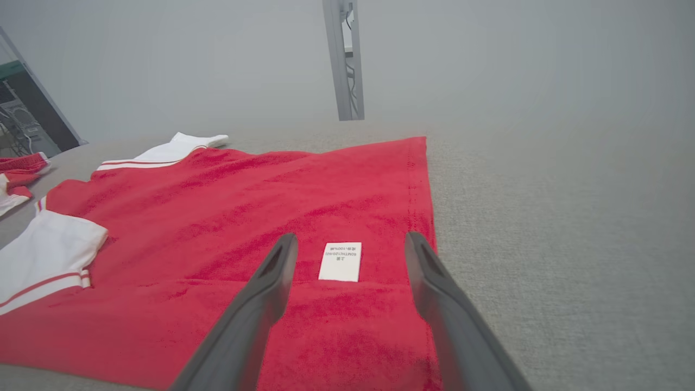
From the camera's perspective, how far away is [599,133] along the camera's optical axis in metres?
0.30

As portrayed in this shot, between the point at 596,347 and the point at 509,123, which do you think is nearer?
the point at 596,347

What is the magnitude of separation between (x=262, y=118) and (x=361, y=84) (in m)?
0.29

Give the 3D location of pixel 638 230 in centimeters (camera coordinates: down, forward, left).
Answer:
(1.0, 18.4, -20.7)

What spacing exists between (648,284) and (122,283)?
35.3 centimetres

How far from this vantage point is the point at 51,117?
1118 mm

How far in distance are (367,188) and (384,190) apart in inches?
0.64

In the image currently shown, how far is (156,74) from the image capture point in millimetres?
719

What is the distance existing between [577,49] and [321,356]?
737 mm

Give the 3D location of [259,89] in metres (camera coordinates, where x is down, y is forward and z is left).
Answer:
(-0.334, 0.702, 0.233)

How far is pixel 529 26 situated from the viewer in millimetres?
518

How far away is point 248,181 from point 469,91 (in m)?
0.57

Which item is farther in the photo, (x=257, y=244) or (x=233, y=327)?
(x=257, y=244)

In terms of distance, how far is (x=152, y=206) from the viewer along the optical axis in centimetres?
26.8

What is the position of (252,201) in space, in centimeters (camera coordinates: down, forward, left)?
(-1.4, 24.2, 8.6)

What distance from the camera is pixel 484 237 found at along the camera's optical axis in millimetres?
193

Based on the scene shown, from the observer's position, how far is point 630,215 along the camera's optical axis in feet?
0.64

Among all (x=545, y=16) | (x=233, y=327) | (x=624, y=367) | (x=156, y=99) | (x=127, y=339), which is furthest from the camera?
(x=156, y=99)

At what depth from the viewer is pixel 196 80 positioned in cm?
71.4

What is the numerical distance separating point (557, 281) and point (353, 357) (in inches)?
5.20

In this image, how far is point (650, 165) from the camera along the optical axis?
0.24 meters

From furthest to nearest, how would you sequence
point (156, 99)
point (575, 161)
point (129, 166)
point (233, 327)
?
point (156, 99), point (129, 166), point (575, 161), point (233, 327)

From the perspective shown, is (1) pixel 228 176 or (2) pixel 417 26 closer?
(1) pixel 228 176
